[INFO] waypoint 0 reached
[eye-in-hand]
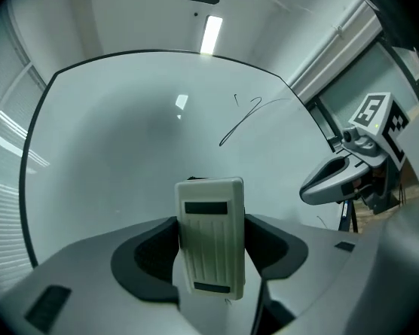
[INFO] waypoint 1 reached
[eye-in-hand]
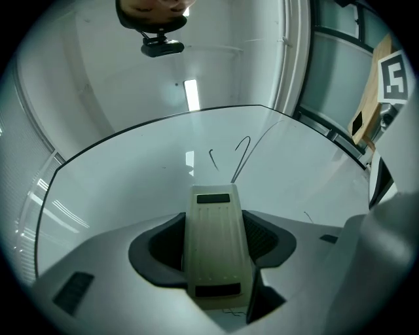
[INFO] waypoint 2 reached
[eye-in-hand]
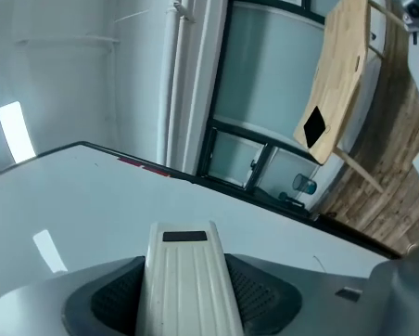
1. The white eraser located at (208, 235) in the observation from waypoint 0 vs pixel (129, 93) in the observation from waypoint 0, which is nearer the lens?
the white eraser located at (208, 235) in the observation from waypoint 0
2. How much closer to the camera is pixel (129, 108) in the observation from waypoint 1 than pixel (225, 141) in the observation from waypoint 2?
90.3 cm
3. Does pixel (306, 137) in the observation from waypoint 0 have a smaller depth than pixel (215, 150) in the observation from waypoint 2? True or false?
true
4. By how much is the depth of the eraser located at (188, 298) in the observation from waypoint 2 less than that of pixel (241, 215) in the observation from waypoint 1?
3.1 cm
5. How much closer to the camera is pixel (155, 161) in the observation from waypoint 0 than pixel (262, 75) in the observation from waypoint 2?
142.2 cm
